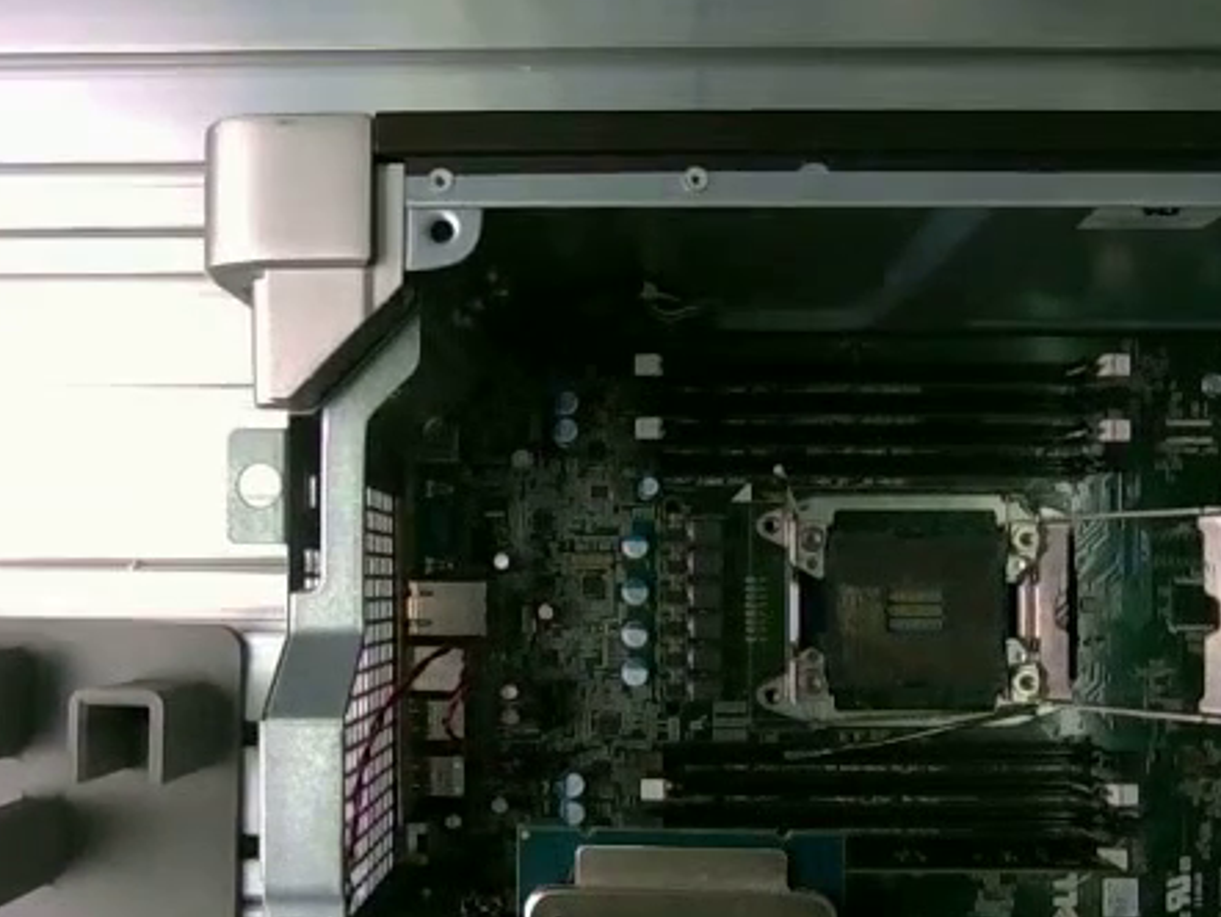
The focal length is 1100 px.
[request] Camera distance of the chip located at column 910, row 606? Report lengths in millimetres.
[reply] 359 mm
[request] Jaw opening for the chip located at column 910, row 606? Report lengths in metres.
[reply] 0.064 m
